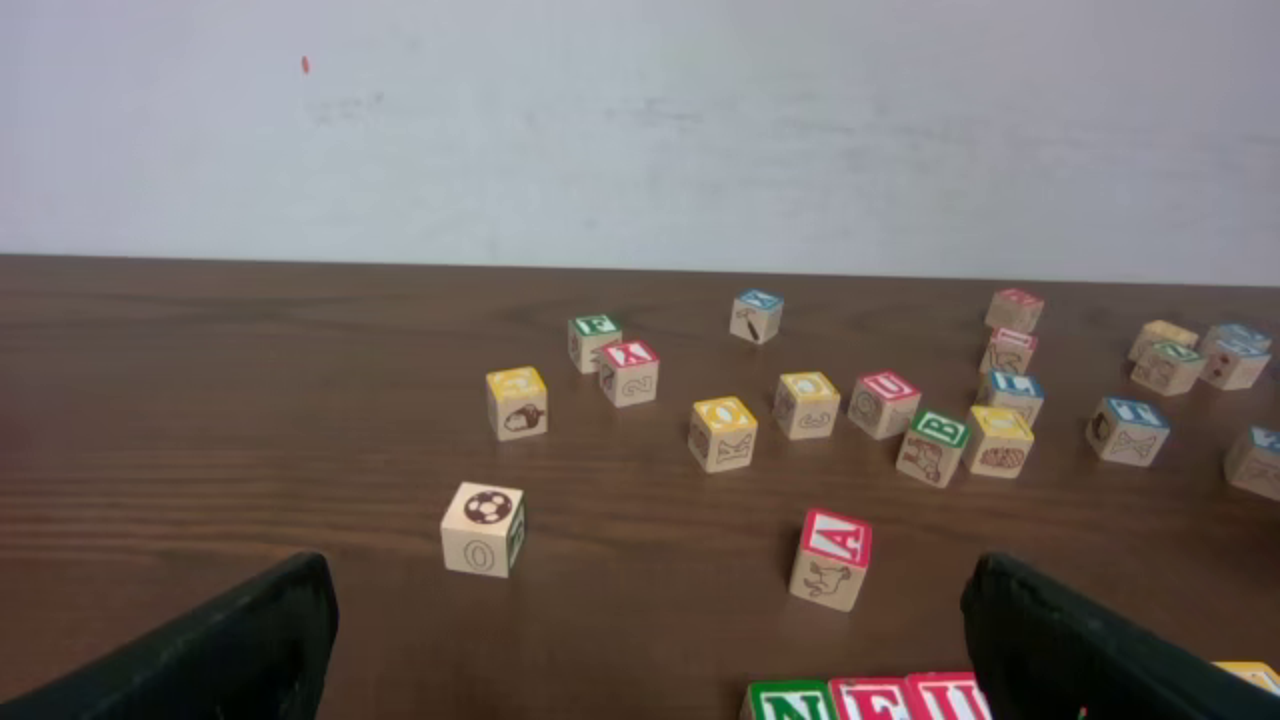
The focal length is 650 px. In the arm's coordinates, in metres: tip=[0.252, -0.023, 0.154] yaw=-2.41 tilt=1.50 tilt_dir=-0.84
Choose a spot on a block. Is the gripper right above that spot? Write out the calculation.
Block: at (483, 527)
Going straight down, the gripper lands: below the picture
Error right in the picture: about -0.059 m
Error up in the picture: about 0.144 m
Picture right, in the arm's axes = (cos(yaw), sin(yaw)) = (cos(-2.41), sin(-2.41)) = (-0.744, -0.668)
Picture up, in the arm's axes = (-sin(yaw), cos(yaw)) = (0.668, -0.744)
Move = error right * picture right + error up * picture up = -0.059 * (-0.744, -0.668) + 0.144 * (0.668, -0.744) = (0.140, -0.068) m
New position = tip + move = (0.252, -0.023) + (0.140, -0.068) = (0.392, -0.091) m
Distance to move = sqrt(0.140^2 + (-0.068)^2) = 0.156 m
Lined up (within 0.02 m)? 0.156 >= 0.02, so no
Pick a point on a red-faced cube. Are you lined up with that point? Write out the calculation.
Red-faced cube: at (629, 359)
Going straight down, the gripper lands: below the picture
Error right in the picture: about 0.002 m
Error up in the picture: about 0.298 m
Picture right, in the arm's axes = (cos(yaw), sin(yaw)) = (cos(-2.41), sin(-2.41)) = (-0.744, -0.668)
Picture up, in the arm's axes = (-sin(yaw), cos(yaw)) = (0.668, -0.744)
Move = error right * picture right + error up * picture up = 0.002 * (-0.744, -0.668) + 0.298 * (0.668, -0.744) = (0.198, -0.223) m
New position = tip + move = (0.252, -0.023) + (0.198, -0.223) = (0.450, -0.246) m
Distance to move = sqrt(0.198^2 + (-0.223)^2) = 0.298 m
Lined up (within 0.02 m)? 0.298 >= 0.02, so no
